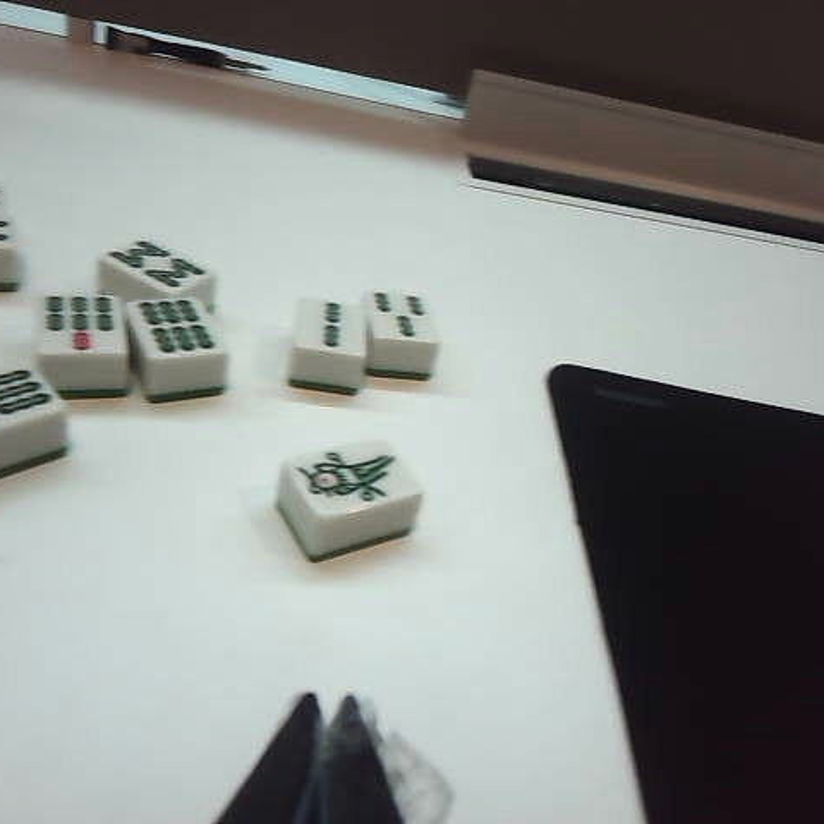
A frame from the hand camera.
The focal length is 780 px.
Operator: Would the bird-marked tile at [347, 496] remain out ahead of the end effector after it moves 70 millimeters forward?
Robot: Yes.
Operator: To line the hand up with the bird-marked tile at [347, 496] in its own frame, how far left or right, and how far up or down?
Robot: Left 11 millimeters, down 75 millimeters.
